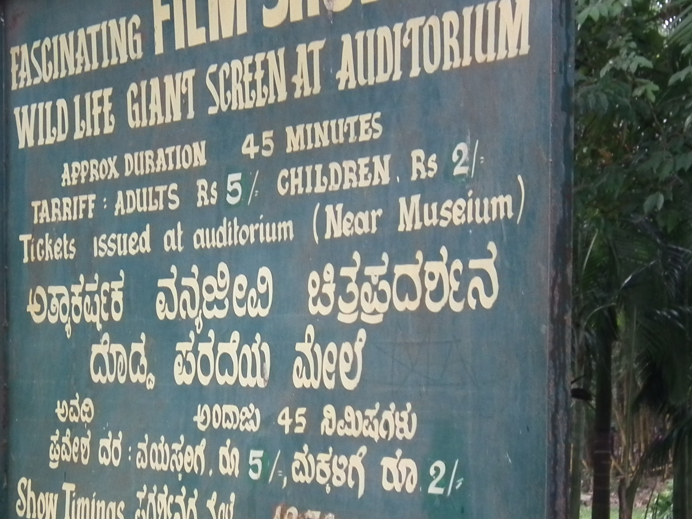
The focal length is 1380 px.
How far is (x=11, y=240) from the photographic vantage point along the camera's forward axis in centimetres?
407

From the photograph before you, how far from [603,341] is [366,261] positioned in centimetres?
848

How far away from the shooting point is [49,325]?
3.92 metres

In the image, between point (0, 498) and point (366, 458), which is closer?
point (366, 458)

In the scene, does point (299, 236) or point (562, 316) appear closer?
point (562, 316)

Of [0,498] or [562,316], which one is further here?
[0,498]

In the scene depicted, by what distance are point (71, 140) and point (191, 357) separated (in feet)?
2.71

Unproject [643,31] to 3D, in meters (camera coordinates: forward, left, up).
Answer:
(7.87, -1.66, 1.27)

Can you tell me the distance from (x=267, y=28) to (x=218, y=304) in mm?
676

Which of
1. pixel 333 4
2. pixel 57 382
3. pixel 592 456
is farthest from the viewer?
pixel 592 456

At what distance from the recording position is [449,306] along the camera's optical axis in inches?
112

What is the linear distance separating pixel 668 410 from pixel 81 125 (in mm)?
7898

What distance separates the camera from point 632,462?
518 inches

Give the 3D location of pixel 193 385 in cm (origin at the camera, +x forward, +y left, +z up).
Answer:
(345, 38, -32)

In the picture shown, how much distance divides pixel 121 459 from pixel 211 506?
387 millimetres

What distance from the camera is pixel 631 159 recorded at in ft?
26.7

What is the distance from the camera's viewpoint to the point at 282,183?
3.25 metres

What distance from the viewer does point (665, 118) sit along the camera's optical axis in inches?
311

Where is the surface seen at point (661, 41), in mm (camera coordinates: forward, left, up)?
(8270, -1848, 1279)

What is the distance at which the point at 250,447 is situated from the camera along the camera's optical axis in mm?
3279

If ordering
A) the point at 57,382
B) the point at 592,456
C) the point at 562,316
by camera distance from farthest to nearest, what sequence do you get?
the point at 592,456, the point at 57,382, the point at 562,316

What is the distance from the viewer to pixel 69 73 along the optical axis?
3919mm

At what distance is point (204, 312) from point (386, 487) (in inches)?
28.9
